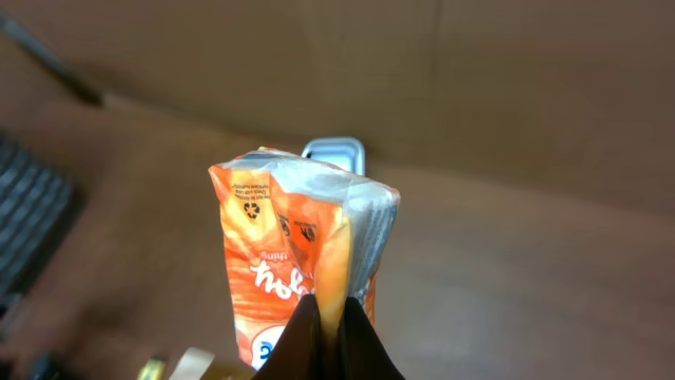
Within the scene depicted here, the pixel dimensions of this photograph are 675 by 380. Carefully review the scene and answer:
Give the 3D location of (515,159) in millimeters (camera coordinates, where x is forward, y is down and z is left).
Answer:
(448, -38, -238)

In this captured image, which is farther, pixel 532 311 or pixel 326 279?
pixel 532 311

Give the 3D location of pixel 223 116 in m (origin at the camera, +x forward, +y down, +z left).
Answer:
(0.651, -0.137, 0.212)

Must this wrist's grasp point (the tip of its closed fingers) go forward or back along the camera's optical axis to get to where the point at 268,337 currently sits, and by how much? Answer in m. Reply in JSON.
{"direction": "forward", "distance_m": 0.018}

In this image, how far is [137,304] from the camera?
52.0cm

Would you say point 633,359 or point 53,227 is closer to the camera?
point 633,359

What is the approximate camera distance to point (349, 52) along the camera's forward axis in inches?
15.39

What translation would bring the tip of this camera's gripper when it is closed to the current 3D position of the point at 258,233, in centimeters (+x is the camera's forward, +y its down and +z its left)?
(0.7, -2.1, 2.2)

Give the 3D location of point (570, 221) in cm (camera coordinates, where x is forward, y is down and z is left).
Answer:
(46.5, 4.5, -32.4)

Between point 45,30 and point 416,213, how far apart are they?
0.739 meters

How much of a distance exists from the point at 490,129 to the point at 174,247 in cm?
50.3

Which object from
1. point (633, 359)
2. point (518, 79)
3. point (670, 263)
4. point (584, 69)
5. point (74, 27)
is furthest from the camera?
point (74, 27)

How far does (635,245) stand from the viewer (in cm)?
43.5

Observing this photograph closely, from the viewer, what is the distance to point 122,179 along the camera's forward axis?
2.135ft

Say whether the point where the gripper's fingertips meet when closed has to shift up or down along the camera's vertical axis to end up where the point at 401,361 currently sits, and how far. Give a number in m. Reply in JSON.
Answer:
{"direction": "down", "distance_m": 0.179}

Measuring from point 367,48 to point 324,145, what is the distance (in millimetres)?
153

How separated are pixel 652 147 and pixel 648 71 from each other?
0.348 ft

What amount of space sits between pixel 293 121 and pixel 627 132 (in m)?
0.433

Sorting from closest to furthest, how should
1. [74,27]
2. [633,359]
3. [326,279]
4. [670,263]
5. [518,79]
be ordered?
[326,279]
[518,79]
[633,359]
[670,263]
[74,27]

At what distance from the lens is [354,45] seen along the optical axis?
1.248 feet

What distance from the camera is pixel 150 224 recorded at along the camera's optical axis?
0.588m

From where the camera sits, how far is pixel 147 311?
511mm

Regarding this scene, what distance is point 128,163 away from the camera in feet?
2.193

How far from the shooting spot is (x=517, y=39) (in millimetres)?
306

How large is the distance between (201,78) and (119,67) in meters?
0.199

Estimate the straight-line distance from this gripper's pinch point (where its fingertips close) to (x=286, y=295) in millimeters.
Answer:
19

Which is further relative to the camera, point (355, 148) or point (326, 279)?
point (355, 148)
